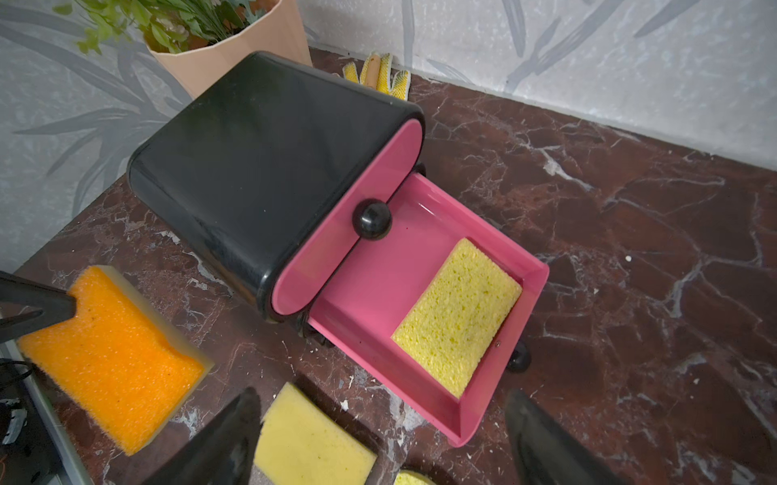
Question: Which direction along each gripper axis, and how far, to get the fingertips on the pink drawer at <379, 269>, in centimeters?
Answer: 0.2 cm left, 5.8 cm down, 17.7 cm forward

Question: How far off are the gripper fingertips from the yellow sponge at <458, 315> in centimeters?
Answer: 18.3 cm

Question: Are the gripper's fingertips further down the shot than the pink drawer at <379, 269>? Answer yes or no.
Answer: yes

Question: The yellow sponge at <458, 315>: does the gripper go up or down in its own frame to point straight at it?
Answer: down

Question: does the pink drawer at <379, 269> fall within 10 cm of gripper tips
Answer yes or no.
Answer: no

